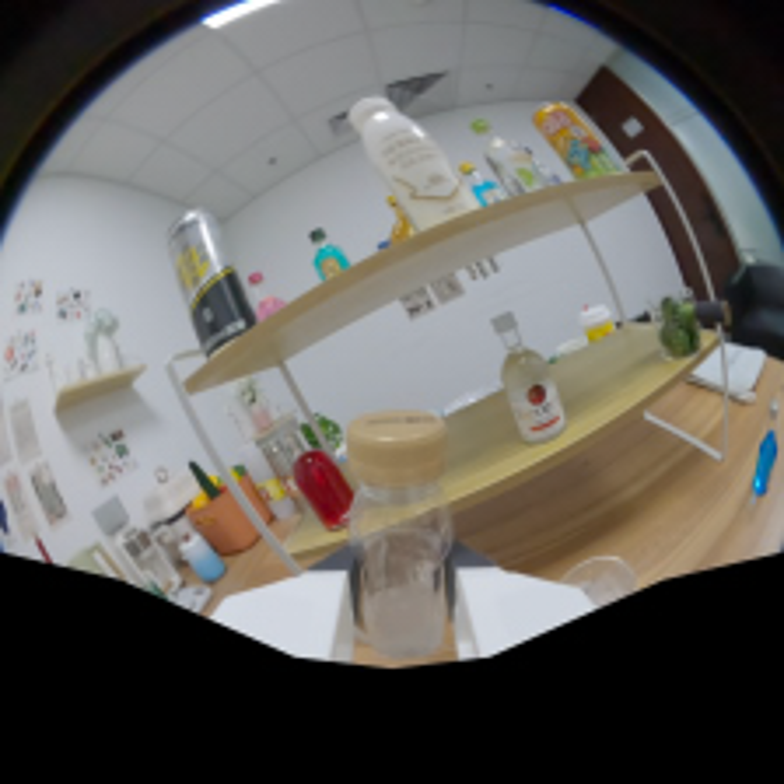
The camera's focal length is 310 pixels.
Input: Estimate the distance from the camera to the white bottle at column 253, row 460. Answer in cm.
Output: Somewhere near 70 centimeters.
